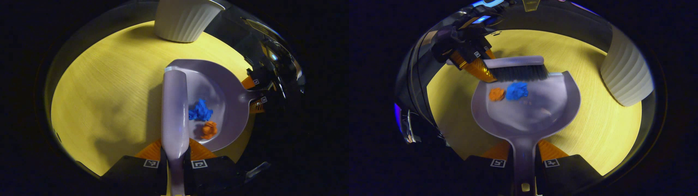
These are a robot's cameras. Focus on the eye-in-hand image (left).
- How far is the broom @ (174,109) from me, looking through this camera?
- 114 mm
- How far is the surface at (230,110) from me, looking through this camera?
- 170 mm
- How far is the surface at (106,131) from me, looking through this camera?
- 128 mm
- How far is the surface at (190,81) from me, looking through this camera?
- 172 mm
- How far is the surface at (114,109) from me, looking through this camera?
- 145 mm
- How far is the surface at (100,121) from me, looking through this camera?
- 130 mm
